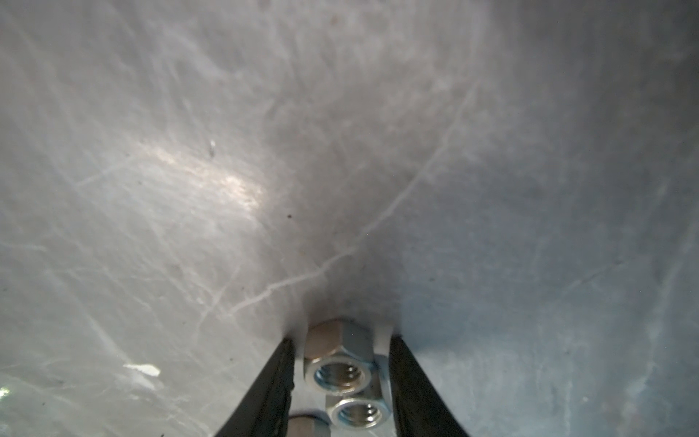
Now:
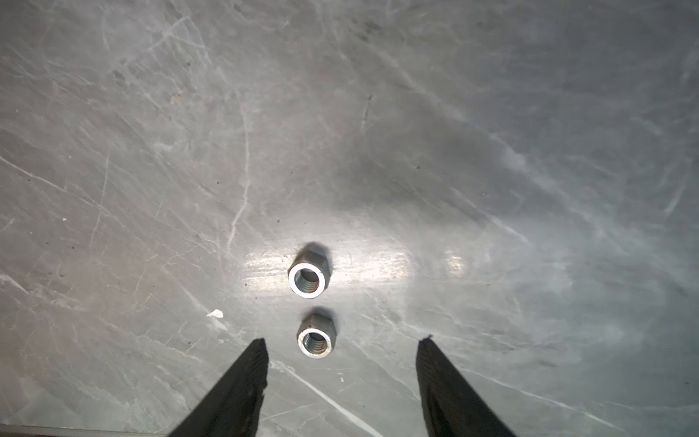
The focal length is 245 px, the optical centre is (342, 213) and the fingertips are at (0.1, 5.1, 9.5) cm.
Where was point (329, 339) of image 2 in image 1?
out of view
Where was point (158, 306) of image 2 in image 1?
[4, 320]
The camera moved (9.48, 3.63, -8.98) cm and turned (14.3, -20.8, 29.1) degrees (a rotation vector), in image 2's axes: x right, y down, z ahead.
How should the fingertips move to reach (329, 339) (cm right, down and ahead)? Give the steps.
Match in image 1: out of view, so can't triangulate
Estimated depth ≈ 16.2 cm
Right of the camera ≈ -0.9 cm
Down from the camera ≈ 7.8 cm
From the fingertips = (right, down, depth) - fingertips = (-0.9, 7.8, 16.2) - (0.1, 5.1, 9.5) = (-1.0, 2.7, 6.7) cm
Between the fingers? no
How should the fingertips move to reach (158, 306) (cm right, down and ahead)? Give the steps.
Match in image 1: (4, 320)
Lens distortion: small
Without the rotation = (4, 320) rotated by (-14.3, 20.8, -29.1) degrees = (227, 474)
Parallax in y = 474 - 306 = 168 px
Pixels from centre = 474 - 213 = 261 px
Depth = (focal length · move down - pixels from centre · move ahead) / parallax = (245 · 3.63 - 261 · (-8.98)) / 168 = (889.35 - (-2343.78)) / 168 = 3233.13 / 168 = 19.2 cm
Right of the camera ≈ -14.5 cm
Down from the camera ≈ 6.8 cm
From the fingertips = (right, down, depth) - fingertips = (-14.5, 6.8, 19.2) - (0.1, 5.1, 9.5) = (-14.6, 1.7, 9.7) cm
Between the fingers? no
